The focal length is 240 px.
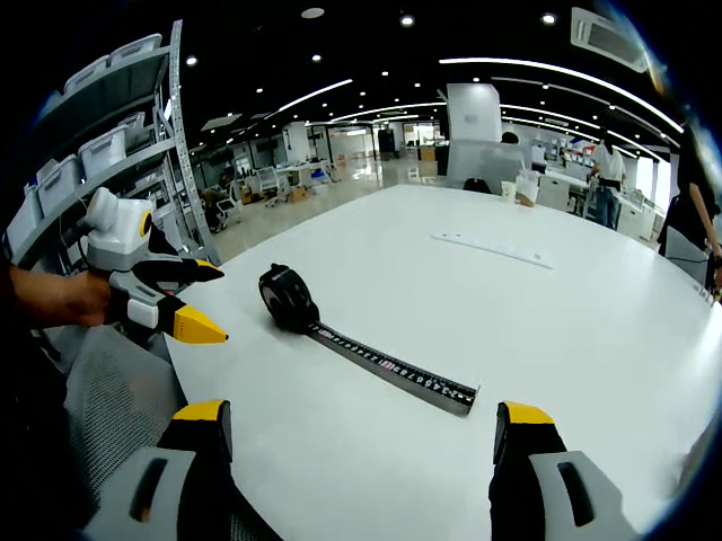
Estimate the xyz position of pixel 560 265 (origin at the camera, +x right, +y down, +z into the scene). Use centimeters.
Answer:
(43.3, -5.0, 39.5)

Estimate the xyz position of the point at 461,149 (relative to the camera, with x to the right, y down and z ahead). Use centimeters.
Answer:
(50.9, -72.1, 101.5)

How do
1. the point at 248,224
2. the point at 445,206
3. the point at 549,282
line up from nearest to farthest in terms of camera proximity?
1. the point at 549,282
2. the point at 445,206
3. the point at 248,224

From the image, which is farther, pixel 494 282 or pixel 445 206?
pixel 445 206

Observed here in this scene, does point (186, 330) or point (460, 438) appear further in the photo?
point (460, 438)

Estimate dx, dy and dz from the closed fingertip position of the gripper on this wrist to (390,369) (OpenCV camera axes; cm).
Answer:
(2.5, 2.6, 12.2)

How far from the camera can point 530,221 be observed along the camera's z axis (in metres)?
0.618

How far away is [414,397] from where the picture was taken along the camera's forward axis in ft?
0.740

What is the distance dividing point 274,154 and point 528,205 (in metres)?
5.819

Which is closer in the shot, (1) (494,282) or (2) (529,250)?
(1) (494,282)

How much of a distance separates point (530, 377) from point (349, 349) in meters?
0.223

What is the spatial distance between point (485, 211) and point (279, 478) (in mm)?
851

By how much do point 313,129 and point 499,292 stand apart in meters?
5.969

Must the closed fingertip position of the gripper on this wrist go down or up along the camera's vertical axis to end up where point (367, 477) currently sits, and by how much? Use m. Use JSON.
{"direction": "down", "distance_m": 0.103}

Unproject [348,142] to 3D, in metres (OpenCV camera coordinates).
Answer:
(-0.370, -3.382, 4.812)

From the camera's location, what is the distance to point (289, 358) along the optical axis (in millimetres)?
288

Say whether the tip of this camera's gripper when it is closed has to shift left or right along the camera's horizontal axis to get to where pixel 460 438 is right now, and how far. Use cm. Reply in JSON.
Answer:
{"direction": "right", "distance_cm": 8.7}

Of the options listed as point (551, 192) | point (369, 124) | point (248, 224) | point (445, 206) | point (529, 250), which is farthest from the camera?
point (369, 124)

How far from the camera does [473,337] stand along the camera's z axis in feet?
0.924

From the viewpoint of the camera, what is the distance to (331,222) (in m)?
0.717

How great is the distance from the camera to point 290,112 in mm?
4286

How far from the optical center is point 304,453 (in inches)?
7.17

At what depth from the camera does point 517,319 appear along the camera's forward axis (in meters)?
0.294

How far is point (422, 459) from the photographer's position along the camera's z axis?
16.8cm

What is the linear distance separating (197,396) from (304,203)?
387.2 centimetres

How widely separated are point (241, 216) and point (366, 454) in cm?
441.3

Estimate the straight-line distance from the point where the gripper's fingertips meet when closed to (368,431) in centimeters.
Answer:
10.6
